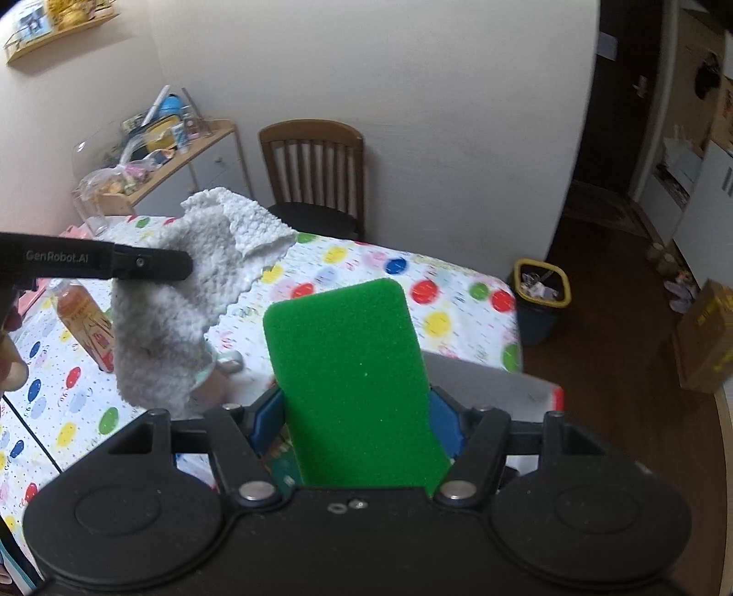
Q: What distance separates the point at (327, 138) from the point at (446, 220), in cm? Digits only.
A: 53.1
Q: How far away from the viewer does the point at (255, 306) sit, in cm? Digits only.
A: 51.1
Q: Depth of the point at (327, 138) from the viewer, in cm? Digits only.
A: 105.5
Q: Say the depth of the point at (446, 220). Report lengths in cm. Digits only.
A: 122.8
Q: Taking depth into account, what's the distance between the point at (255, 306) and the point at (561, 283), in cm? Digits only.
A: 112.3
Q: Tell me how far into the scene the point at (561, 283) sits, measured from the camera. Report lengths in cm. Digits only.
A: 113.4
Q: whats closer to the camera the point at (518, 172) or the point at (633, 353)
A: point at (518, 172)
Q: How far into the scene is the point at (200, 176), counting from the camera, in cm? Digits only.
A: 103.8
